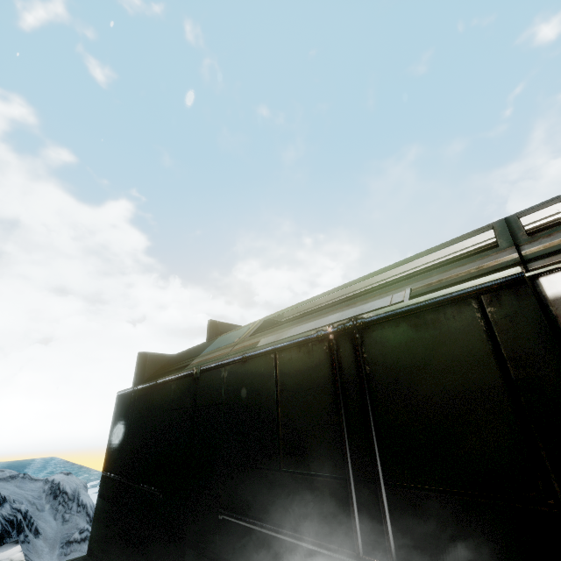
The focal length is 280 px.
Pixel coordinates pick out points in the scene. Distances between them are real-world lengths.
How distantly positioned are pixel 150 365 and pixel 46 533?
18.6 ft

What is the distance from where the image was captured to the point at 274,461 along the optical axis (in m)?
2.42

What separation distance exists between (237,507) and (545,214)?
536 cm

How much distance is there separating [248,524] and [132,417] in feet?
11.8

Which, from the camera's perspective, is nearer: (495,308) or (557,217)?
(495,308)

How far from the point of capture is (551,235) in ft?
6.39

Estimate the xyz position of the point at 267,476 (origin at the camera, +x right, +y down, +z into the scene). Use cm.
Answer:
(-11, 170, 243)

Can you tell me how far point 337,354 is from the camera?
223 centimetres

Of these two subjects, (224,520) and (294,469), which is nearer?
(294,469)

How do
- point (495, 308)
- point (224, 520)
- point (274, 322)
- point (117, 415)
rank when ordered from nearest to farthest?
point (495, 308) < point (224, 520) < point (274, 322) < point (117, 415)

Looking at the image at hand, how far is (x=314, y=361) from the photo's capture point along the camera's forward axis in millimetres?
2391

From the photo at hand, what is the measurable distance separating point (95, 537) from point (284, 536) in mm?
4906

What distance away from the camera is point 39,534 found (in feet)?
23.8

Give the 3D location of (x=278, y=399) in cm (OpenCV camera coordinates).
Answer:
(-2, 109, 258)

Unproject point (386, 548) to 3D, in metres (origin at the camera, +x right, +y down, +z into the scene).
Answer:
(0.62, 1.57, 1.64)

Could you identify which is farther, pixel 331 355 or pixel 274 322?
pixel 274 322

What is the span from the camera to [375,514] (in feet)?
5.67

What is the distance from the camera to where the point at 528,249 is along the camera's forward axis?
6.46ft

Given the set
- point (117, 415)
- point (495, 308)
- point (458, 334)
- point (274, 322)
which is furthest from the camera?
point (117, 415)

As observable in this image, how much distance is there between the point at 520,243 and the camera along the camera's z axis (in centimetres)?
210

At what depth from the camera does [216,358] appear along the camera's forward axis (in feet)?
14.4

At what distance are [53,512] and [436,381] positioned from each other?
1196cm

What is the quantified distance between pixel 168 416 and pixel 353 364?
10.6 feet
